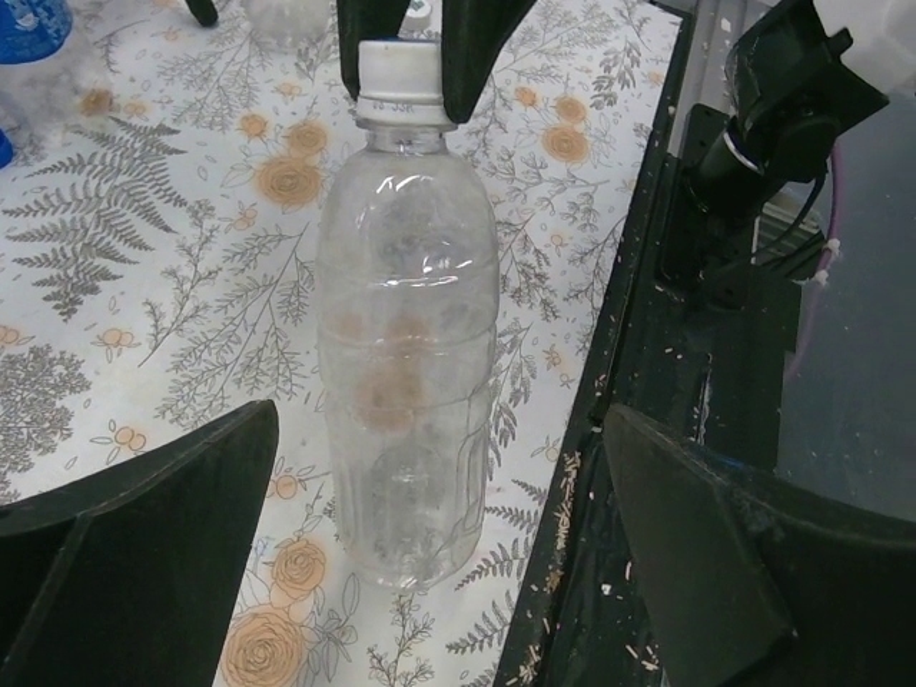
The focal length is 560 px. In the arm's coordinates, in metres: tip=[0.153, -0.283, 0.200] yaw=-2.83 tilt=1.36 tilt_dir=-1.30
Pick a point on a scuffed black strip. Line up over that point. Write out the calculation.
Scuffed black strip: pixel (567, 568)
Going straight down, the gripper lands at: (410, 477)
Error right in the picture ≈ 0.107 m
Error up in the picture ≈ -0.018 m
Picture right, in the arm's axes = (cos(yaw), sin(yaw)) = (cos(-2.83), sin(-2.83)) = (-0.952, -0.307)
Picture up, in the arm's axes = (-sin(yaw), cos(yaw)) = (0.307, -0.952)
Move = error right × picture right + error up × picture up = 0.107 × (-0.952, -0.307) + (-0.018) × (0.307, -0.952) = (-0.107, -0.016) m
Target = tip + move = (0.153, -0.283) + (-0.107, -0.016) = (0.046, -0.299) m
Length of the move = √((-0.107)² + (-0.016)²) = 0.108 m
Lined up before the move (within 0.02 m)? 0.108 ≥ 0.02, so no
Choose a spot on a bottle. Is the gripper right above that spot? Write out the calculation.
Bottle: pixel (408, 256)
Going straight down, the gripper lands at: (410, 477)
Error right in the picture ≈ -0.011 m
Error up in the picture ≈ 0.051 m
Picture right, in the arm's axes = (cos(yaw), sin(yaw)) = (cos(-2.83), sin(-2.83)) = (-0.952, -0.307)
Picture up, in the arm's axes = (-sin(yaw), cos(yaw)) = (0.307, -0.952)
Move = error right × picture right + error up × picture up = -0.011 × (-0.952, -0.307) + 0.051 × (0.307, -0.952) = (0.026, -0.045) m
Target = tip + move = (0.153, -0.283) + (0.026, -0.045) = (0.179, -0.328) m
Length of the move = √(0.026² + (-0.045)²) = 0.052 m
Lined up (within 0.02 m)? 0.052 ≥ 0.02, so no
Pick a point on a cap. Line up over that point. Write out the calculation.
Cap: pixel (398, 70)
Going straight down, the gripper lands at: (410, 477)
Error right in the picture ≈ -0.019 m
Error up in the picture ≈ 0.090 m
Picture right, in the arm's axes = (cos(yaw), sin(yaw)) = (cos(-2.83), sin(-2.83)) = (-0.952, -0.307)
Picture up, in the arm's axes = (-sin(yaw), cos(yaw)) = (0.307, -0.952)
Move = error right × picture right + error up × picture up = -0.019 × (-0.952, -0.307) + 0.090 × (0.307, -0.952) = (0.046, -0.080) m
Target = tip + move = (0.153, -0.283) + (0.046, -0.080) = (0.199, -0.363) m
Length of the move = √(0.046² + (-0.080)²) = 0.092 m
Lined up before the move (within 0.02 m)? 0.092 ≥ 0.02, so no
